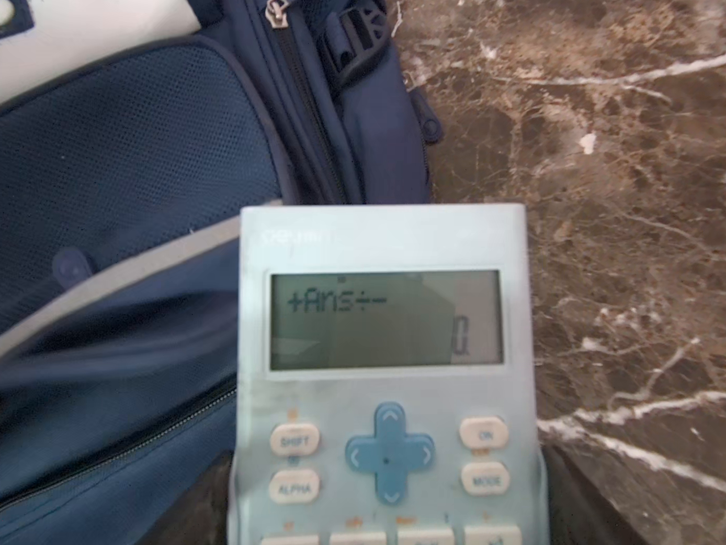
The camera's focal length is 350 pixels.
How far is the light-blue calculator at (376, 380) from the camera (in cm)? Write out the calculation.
True span ≈ 7.4 cm
Opposite edges: (238, 380), (533, 380)
Apparent span = 533 - 238 = 295 px
Distance from the camera = focal length · true span / apparent span = 350 · 7.4 / 295 = 8.8 cm
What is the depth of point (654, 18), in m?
0.20
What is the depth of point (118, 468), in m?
0.14
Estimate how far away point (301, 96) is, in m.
0.17
